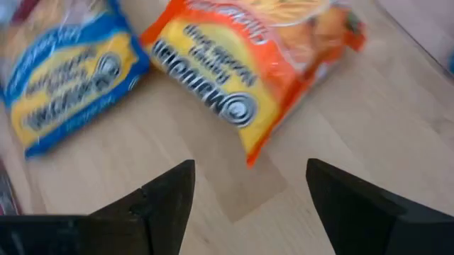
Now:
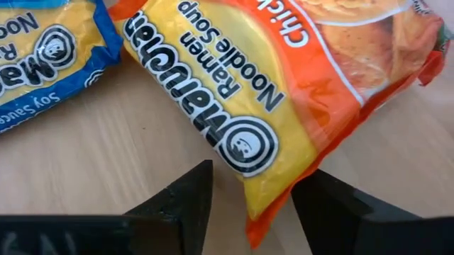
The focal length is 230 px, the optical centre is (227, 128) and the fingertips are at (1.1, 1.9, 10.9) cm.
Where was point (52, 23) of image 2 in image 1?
[105, 51]
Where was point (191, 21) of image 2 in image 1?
[193, 39]
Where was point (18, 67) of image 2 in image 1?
[89, 82]
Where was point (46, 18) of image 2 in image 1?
[100, 49]
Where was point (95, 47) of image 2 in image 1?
[133, 63]
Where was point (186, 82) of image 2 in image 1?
[196, 79]
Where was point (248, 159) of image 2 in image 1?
[240, 117]
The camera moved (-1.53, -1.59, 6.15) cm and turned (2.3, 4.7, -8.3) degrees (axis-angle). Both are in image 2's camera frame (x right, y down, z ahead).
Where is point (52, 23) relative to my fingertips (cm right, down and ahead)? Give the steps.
In image 1: (105, 51)
Lens distortion: small
Corrected for the turn = (105, 51) rotated by (-2.3, -4.7, 8.3) degrees = (94, 39)
Parallax in x = 94 - 52 = 42 px
Pixels from centre = 94 - 227 = -133 px
Depth = (focal length * move right - pixels from centre * move ahead) / parallax = (230 * (-1.53) - (-133) * 6.15) / 42 = (-351.9 - (-817.95)) / 42 = 466.05 / 42 = 11.1 cm
Right of the camera ≈ -8.6 cm
Down from the camera ≈ -5.2 cm
From the fingertips = (right, down, depth) - fingertips = (-8.6, -5.2, 11.1) - (1.1, 1.9, 10.9) = (-9.7, -7.1, 0.2) cm
Between the fingers? no
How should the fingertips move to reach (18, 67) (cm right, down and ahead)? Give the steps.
In image 1: (89, 82)
Lens distortion: small
Corrected for the turn = (89, 82) rotated by (-2.3, -4.7, 8.3) degrees = (71, 68)
Parallax in x = 71 - 18 = 53 px
Pixels from centre = 71 - 227 = -156 px
Depth = (focal length * move right - pixels from centre * move ahead) / parallax = (230 * (-1.53) - (-156) * 6.15) / 53 = (-351.9 - (-959.4)) / 53 = 607.5 / 53 = 11.5 cm
Right of the camera ≈ -10.6 cm
Down from the camera ≈ -3.1 cm
From the fingertips = (right, down, depth) - fingertips = (-10.6, -3.1, 11.5) - (1.1, 1.9, 10.9) = (-11.7, -5.0, 0.6) cm
Between the fingers? no
